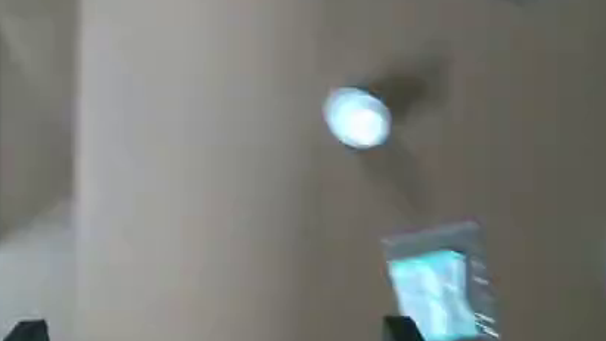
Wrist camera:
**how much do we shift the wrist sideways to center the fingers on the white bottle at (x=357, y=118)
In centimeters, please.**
9.1 centimeters to the right, more or less.

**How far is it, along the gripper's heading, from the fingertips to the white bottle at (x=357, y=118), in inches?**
It's 12.0 inches.

